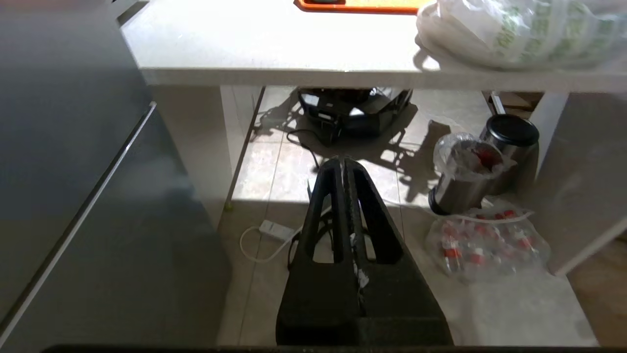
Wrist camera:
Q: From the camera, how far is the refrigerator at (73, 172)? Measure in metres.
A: 0.439 meters
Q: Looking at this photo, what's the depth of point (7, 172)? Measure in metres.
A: 0.355 meters
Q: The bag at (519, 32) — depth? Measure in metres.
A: 0.520 meters
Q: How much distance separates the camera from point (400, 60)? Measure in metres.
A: 0.639 meters
